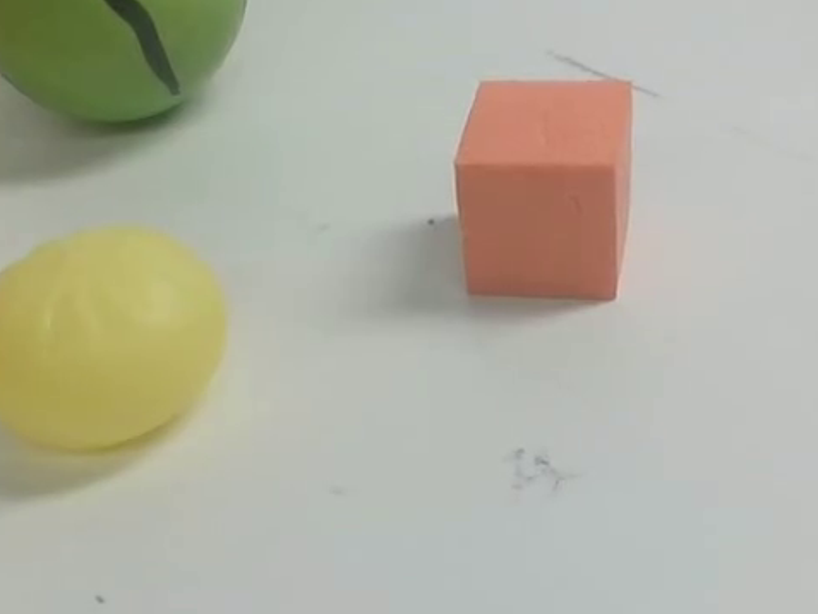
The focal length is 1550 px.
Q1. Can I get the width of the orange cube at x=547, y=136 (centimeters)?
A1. About 3.5 cm.

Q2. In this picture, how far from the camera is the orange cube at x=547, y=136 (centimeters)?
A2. About 32.1 cm.

